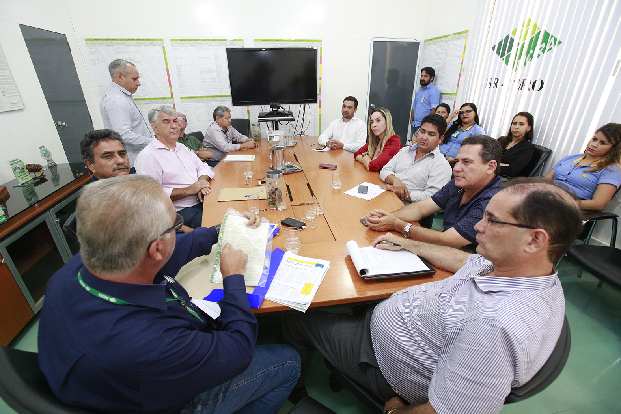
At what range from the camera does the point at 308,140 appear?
4.62m

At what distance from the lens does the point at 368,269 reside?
4.28 feet

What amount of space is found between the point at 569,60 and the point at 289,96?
3668 millimetres

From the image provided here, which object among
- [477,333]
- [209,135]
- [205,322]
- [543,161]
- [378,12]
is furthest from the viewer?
[378,12]

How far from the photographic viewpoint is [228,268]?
1.11 metres

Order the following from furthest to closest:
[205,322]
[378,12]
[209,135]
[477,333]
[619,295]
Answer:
[378,12] → [209,135] → [619,295] → [205,322] → [477,333]

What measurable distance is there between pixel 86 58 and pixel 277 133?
11.5ft

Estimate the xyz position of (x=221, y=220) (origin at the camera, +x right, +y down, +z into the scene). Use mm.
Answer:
(-597, 88, 1830)

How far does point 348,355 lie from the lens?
1.24m

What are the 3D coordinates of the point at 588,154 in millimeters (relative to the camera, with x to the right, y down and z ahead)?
(2528, -478, 2482)

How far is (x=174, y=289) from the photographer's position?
41.4 inches

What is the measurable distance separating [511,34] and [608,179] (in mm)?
2348

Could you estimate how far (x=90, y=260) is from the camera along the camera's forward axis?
2.54 feet

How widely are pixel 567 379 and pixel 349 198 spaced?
1758 millimetres

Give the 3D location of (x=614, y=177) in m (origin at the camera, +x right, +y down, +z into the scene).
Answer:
(2.55, -0.25, 2.29)

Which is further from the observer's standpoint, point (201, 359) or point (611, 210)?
point (611, 210)

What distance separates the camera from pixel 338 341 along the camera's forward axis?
129 centimetres

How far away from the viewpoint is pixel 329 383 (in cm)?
163

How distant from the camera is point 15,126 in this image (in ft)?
9.07

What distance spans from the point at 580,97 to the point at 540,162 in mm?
683

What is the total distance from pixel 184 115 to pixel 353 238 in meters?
4.00

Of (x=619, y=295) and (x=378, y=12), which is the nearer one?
(x=619, y=295)

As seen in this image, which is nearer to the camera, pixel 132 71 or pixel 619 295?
pixel 619 295
